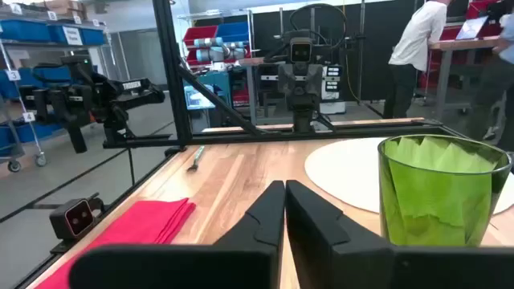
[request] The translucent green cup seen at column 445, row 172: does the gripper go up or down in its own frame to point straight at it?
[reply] Move the gripper down.
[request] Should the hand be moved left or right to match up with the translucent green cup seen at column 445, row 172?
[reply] Looks like right.
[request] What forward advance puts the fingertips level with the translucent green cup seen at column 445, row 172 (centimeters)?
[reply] Roughly 6.1 centimeters.
